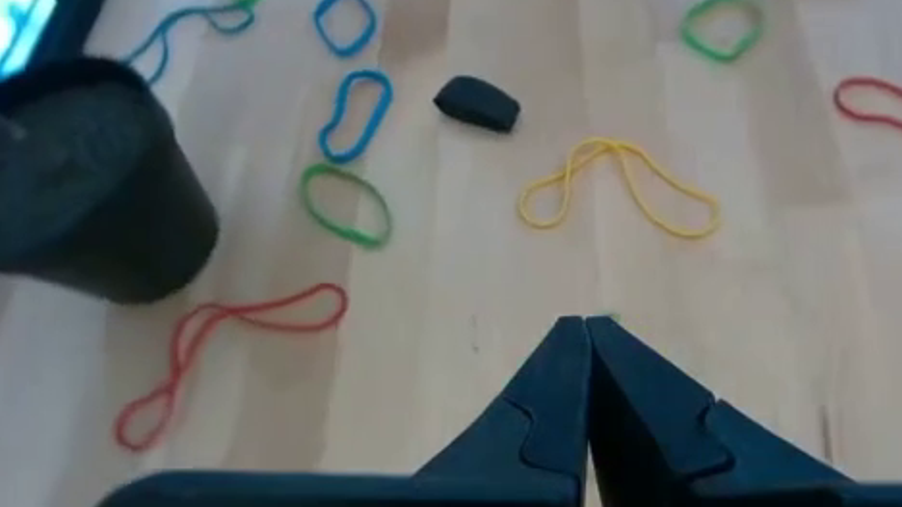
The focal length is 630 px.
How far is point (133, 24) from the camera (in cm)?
48.2
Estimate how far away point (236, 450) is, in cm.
31.1
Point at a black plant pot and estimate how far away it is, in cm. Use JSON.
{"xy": [70, 207], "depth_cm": 29.1}
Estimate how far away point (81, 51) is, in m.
0.47
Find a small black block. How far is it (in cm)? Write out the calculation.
Pixel: (469, 101)
Opposite edges: (441, 90), (518, 116)
Size in pixels = √((518 - 441)² + (116 - 90)²) = 81 px
Actual size ≈ 5.1 cm
Distance from the camera = focal length × actual size / size in pixels = 630 × 5.1 / 81 = 39.7 cm
